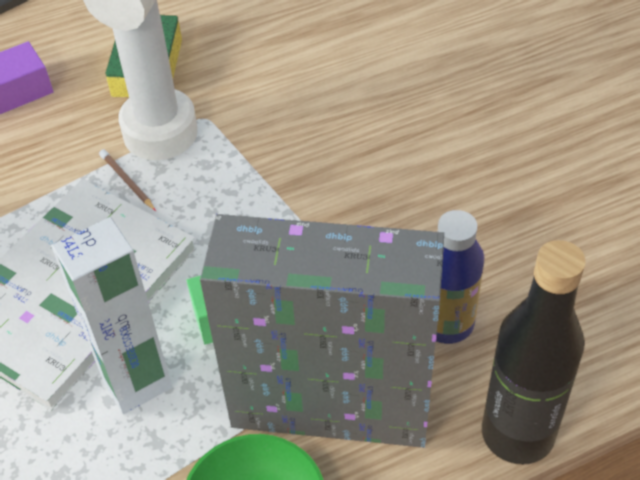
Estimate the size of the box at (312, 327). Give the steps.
Actual size ≈ 15.7 cm
Edge pixels: (208, 317), (435, 340)
Size in the image = sqrt((435 - 208)^2 + (340 - 317)^2) = 228 px
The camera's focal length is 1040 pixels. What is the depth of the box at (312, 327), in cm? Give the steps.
Distance from the camera = focal length * actual size / size in the image = 1040 * 15.7 / 228 = 71.6 cm
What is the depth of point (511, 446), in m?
0.80
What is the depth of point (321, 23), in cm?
115.8
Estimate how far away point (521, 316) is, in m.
0.71
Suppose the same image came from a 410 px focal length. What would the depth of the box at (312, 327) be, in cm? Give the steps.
Distance from the camera = focal length * actual size / size in the image = 410 * 15.7 / 228 = 28.2 cm
